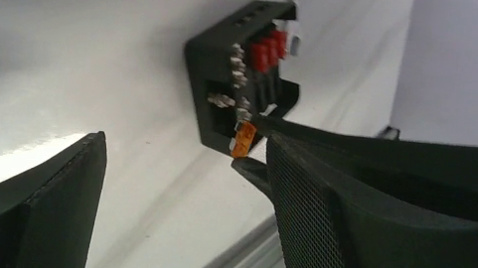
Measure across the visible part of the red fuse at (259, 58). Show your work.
True size ~ 1.9 cm
Edges: (259, 44), (259, 71)
Apparent size = 71 - 44 = 27 px
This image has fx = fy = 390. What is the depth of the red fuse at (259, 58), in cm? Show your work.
Depth = focal length * true size / apparent size = 390 * 1.9 / 27 = 27.4 cm
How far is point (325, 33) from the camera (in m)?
0.403
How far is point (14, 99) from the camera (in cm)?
17.2
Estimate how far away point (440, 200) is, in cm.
16.0
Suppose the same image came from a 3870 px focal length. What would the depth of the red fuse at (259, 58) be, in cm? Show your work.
Depth = focal length * true size / apparent size = 3870 * 1.9 / 27 = 272.3 cm
